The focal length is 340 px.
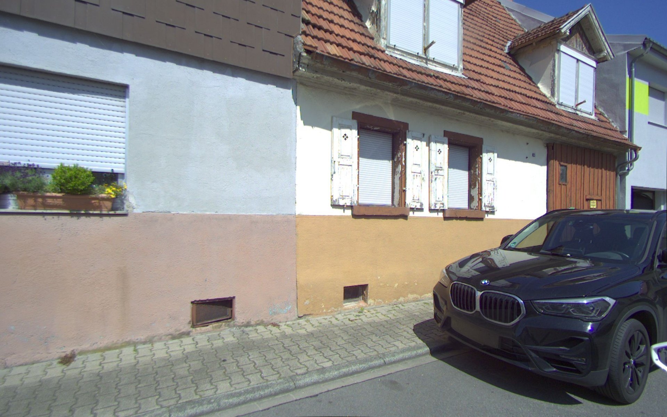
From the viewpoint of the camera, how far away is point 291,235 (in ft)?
15.0

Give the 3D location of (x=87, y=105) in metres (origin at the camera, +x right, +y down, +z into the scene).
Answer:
(-2.59, -1.05, 3.56)

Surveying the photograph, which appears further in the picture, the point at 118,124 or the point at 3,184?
the point at 118,124

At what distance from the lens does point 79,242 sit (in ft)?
11.2

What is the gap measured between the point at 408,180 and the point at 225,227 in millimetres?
3041

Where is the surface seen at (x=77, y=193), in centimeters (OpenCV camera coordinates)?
(-256, -17, 338)

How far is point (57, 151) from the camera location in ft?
11.3

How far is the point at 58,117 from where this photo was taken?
3.40 metres

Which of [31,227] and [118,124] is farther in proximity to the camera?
[118,124]

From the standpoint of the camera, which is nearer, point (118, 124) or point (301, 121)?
point (118, 124)

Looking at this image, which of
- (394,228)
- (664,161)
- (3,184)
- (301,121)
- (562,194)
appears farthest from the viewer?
(664,161)

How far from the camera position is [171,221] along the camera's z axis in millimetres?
3859

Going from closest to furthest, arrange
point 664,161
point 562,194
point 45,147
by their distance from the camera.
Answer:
1. point 45,147
2. point 562,194
3. point 664,161

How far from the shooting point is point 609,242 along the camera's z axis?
5.11 m

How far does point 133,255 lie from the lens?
3634mm

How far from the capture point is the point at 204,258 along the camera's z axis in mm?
4029

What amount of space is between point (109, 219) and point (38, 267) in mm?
706

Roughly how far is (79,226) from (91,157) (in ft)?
2.27

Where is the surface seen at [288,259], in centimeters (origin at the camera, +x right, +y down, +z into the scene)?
(-64, 61, 455)

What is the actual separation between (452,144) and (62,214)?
5998 mm

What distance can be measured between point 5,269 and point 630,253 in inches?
255

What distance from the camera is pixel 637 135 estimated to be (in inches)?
391

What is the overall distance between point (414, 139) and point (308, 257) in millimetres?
2671
